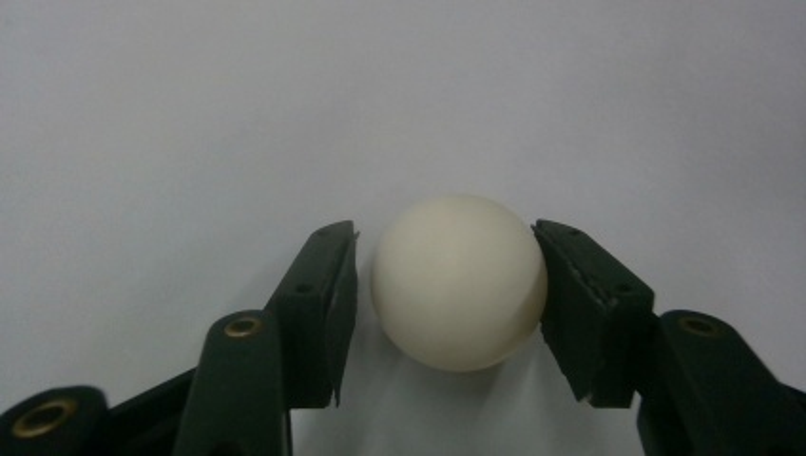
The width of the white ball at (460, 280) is 3.4cm.
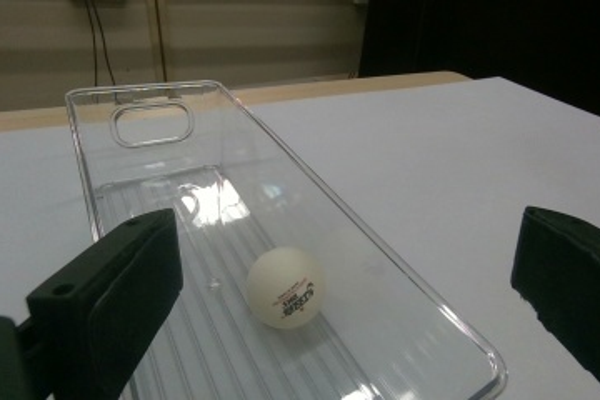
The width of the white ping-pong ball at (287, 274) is 3.8cm.
